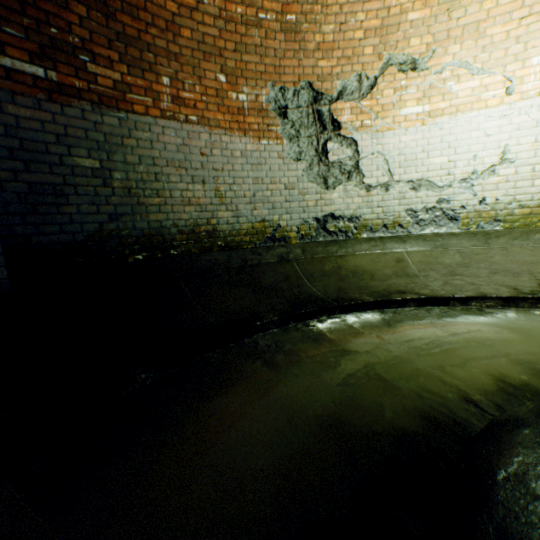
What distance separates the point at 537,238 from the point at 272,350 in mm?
3960

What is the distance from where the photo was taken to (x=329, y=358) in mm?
1998

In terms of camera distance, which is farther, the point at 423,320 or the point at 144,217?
the point at 144,217

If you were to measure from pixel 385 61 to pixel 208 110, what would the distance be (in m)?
2.60

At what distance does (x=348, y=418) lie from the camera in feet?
4.47

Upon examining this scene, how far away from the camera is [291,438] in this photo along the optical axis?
1.26 m

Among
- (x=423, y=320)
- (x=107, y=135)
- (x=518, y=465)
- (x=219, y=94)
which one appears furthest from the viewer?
(x=219, y=94)

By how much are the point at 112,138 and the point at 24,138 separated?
0.76m

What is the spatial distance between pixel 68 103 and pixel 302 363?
3216 mm

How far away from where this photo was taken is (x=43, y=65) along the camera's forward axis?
2.46 meters

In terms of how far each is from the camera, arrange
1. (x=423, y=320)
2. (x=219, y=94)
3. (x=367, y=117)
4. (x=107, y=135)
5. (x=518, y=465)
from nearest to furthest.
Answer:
(x=518, y=465) < (x=423, y=320) < (x=107, y=135) < (x=219, y=94) < (x=367, y=117)

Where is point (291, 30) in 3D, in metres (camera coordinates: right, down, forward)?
(0.29, -3.21, 3.66)

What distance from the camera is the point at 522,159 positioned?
3642 millimetres

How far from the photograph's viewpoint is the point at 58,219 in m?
2.62

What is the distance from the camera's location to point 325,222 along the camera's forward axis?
436cm

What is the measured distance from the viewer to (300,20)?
11.9 feet

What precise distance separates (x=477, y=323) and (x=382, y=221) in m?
2.25

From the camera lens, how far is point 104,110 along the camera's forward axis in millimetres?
2859

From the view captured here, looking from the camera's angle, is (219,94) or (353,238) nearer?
(219,94)

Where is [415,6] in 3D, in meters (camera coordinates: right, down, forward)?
(1.88, -3.41, 3.54)

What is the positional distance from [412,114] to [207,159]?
3.03 m

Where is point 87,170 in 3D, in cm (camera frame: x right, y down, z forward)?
(-186, -101, 278)

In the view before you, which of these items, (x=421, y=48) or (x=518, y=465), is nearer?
(x=518, y=465)
